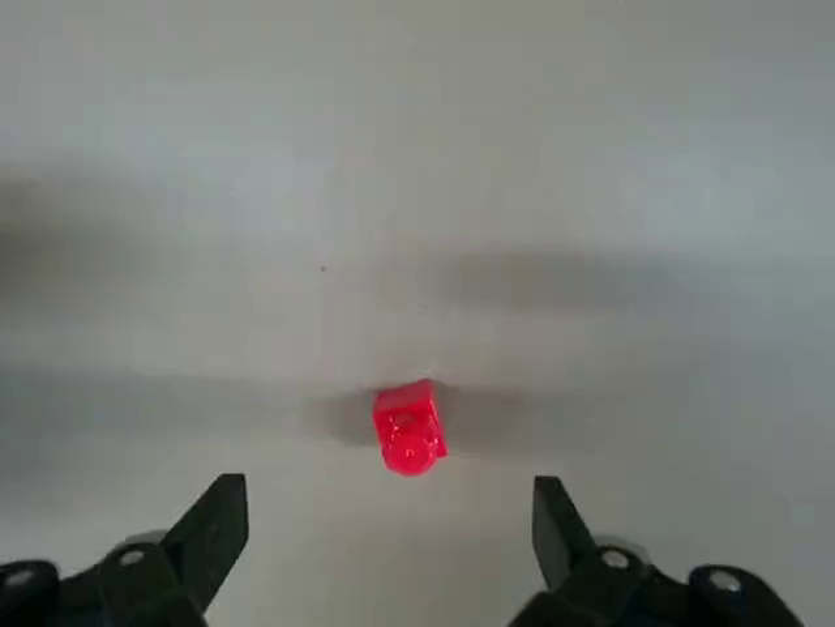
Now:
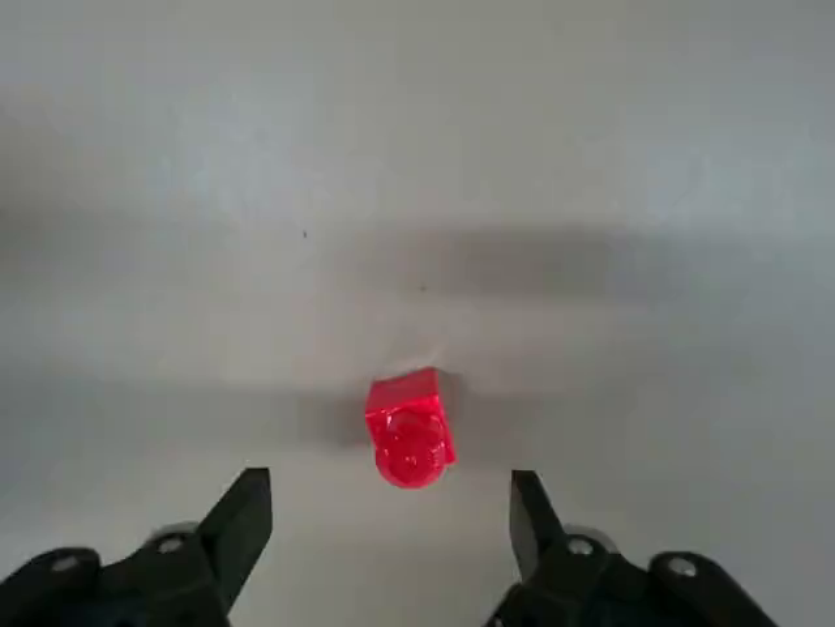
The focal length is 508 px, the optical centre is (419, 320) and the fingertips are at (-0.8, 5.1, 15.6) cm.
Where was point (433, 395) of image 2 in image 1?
[428, 400]
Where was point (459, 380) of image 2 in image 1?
[453, 387]
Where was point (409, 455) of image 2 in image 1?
[408, 447]
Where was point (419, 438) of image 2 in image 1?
[418, 434]
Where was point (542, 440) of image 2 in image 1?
[541, 435]
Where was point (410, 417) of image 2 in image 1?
[409, 417]
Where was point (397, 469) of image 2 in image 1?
[398, 459]
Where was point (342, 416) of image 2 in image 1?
[349, 414]
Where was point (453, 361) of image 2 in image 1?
[452, 368]
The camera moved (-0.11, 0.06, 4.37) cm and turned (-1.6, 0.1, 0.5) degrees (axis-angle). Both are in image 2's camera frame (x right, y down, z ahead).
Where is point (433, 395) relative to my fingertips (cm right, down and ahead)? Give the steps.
In image 1: (428, 400)
Lens distortion: small, but the point shifts too little to triangulate reliably
Depth ≈ 20.5 cm
Right of the camera = (x − centre x) × depth ÷ focal length = (433 − 419) × 20.5 ÷ 508 = 0.6 cm
Down from the camera = (y − centre y) × depth ÷ focal length = (395 − 320) × 20.5 ÷ 508 = 3.0 cm
Offset = (right, down, depth) − fingertips = (0.6, 3.0, 20.5) − (-0.8, 5.1, 15.6) = (1.4, -2.1, 4.9) cm
Is that point where the fingertips would close? no
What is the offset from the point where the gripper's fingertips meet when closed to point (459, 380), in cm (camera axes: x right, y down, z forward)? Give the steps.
In image 1: (453, 387)
Lens distortion: small
Corrected for the turn = (453, 387) rotated by (1.6, -0.1, -0.5) degrees = (453, 372)
Disparity in y = 372 − 380 = -8 px, too small to triangulate
Depth ≈ 23.7 cm
Right of the camera = (x − centre x) × depth ÷ focal length = (459 − 419) × 23.7 ÷ 508 = 1.9 cm
Down from the camera = (y − centre y) × depth ÷ focal length = (380 − 320) × 23.7 ÷ 508 = 2.8 cm
Offset = (right, down, depth) − fingertips = (1.9, 2.8, 23.7) − (-0.8, 5.1, 15.6) = (2.7, -2.3, 8.1) cm
Is that point where the fingertips would close? no
